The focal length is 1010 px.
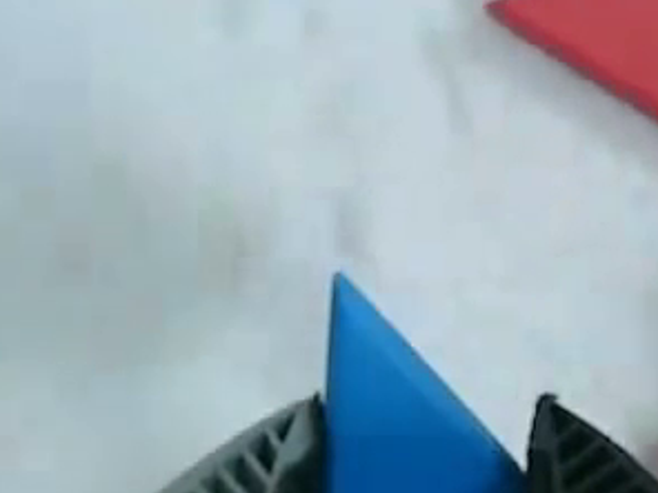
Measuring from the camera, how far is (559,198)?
162 mm

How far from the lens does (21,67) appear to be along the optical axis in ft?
0.529

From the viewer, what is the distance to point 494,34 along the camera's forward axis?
0.525 ft

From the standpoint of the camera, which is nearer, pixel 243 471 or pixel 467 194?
pixel 243 471

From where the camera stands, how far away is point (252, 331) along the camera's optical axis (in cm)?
16.4

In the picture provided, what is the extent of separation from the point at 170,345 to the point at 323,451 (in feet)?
0.164

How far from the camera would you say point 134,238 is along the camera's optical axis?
0.531 ft

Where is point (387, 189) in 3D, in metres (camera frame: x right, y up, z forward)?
(0.009, 0.009, 0.161)

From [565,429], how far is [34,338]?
8.8 centimetres

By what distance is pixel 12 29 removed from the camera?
161 millimetres

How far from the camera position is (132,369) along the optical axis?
165 mm

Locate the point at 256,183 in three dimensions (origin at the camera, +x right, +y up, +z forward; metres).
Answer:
(-0.011, 0.010, 0.162)

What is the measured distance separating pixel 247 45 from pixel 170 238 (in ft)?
0.108

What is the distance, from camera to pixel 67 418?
6.59 inches

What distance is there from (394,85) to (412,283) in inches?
1.26

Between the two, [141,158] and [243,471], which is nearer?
[243,471]

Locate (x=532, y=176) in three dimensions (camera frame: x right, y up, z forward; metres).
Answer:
(0.033, 0.011, 0.161)

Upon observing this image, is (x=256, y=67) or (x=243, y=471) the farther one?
(x=256, y=67)

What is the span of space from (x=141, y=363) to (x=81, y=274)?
1.7 cm

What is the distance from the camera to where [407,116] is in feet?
0.528

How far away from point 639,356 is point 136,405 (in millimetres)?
83
